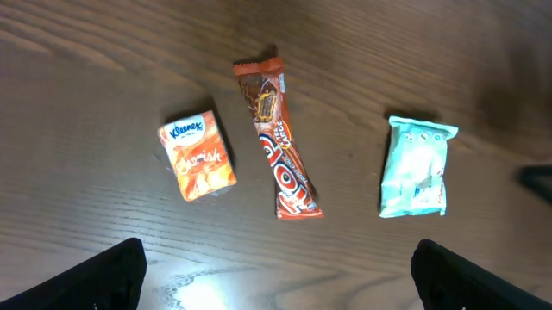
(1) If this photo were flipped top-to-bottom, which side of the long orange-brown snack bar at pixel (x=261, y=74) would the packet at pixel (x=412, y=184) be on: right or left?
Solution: Right.
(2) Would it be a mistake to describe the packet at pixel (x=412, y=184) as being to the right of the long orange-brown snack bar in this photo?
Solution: No.
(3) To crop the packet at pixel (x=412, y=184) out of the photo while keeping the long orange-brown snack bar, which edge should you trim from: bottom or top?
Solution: Bottom.
